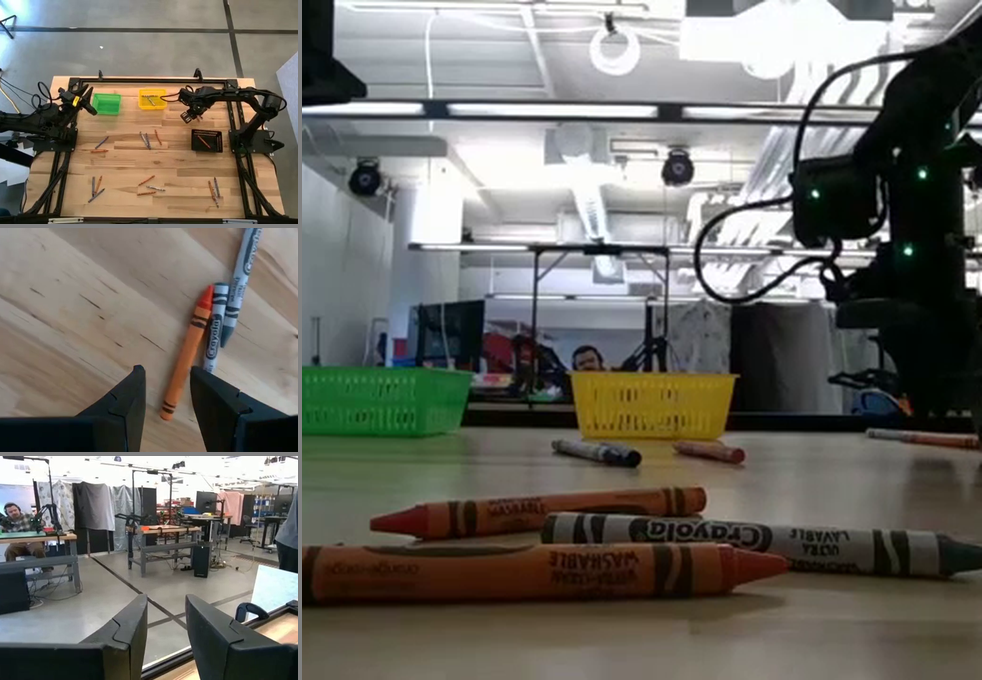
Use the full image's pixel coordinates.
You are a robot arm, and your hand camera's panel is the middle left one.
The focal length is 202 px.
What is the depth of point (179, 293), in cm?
12.4
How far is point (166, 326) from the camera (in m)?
0.128
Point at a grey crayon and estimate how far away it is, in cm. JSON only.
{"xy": [215, 335], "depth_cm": 12.6}
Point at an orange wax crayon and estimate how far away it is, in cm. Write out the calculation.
Position in the image: (186, 352)
Endpoints: (164, 419), (212, 285)
Apparent size = sqrt((212 - 164)^2 + (419 - 285)^2) = 142 px
Actual size ≈ 9.4 cm
Depth = focal length * actual size / apparent size = 202 * 9.4 / 142 = 13.4 cm
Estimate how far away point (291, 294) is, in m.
0.133
